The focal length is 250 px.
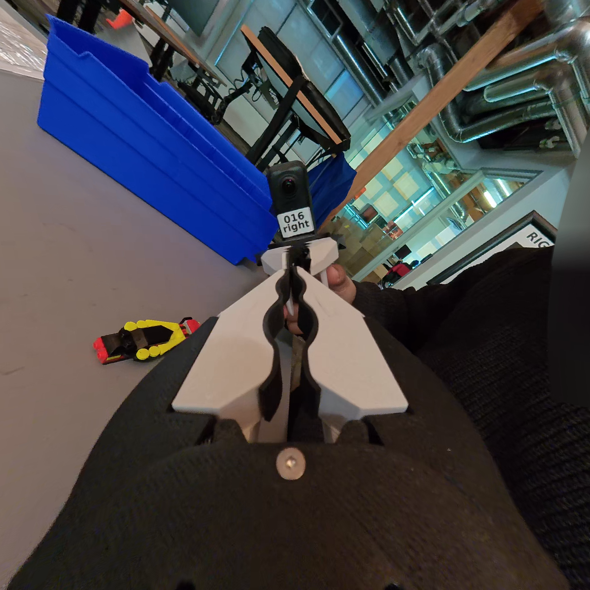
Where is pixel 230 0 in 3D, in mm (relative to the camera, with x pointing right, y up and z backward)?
(-1251, 5726, -4812)

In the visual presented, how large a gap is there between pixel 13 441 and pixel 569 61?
2.937 m

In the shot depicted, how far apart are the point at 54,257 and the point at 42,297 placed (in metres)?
0.042

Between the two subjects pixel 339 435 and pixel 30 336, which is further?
pixel 30 336

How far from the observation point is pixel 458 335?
279 mm

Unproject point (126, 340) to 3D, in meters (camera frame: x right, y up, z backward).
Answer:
(-0.118, -0.032, -0.172)

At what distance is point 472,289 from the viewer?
0.321 m

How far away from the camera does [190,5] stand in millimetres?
4108

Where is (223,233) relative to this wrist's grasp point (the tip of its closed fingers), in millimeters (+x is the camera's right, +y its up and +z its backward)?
(-102, 73, -199)

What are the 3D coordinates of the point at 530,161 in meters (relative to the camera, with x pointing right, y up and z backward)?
(2.510, 1.422, -2.642)

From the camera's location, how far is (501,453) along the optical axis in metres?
0.168

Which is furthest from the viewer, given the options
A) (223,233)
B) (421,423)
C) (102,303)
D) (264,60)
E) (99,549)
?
(264,60)

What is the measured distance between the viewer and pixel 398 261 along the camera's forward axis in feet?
13.027

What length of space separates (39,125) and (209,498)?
414mm

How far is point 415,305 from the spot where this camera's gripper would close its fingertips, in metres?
0.329

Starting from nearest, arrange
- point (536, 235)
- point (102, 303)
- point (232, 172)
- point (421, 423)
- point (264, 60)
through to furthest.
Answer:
point (421, 423)
point (102, 303)
point (232, 172)
point (536, 235)
point (264, 60)

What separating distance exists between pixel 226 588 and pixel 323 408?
0.136 feet

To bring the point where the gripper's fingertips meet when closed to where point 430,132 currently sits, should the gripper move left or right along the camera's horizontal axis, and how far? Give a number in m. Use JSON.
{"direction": "right", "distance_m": 2.432}

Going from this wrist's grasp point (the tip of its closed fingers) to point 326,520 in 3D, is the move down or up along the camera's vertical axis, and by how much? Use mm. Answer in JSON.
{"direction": "down", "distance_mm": 53}

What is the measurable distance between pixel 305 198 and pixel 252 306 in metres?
0.218

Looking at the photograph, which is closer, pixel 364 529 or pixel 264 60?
pixel 364 529

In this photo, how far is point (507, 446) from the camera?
6.59 inches

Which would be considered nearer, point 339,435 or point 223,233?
point 339,435

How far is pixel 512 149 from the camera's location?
3007mm

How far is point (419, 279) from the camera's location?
2.886 m

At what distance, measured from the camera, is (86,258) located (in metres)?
0.211

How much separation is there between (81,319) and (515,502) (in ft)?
1.004
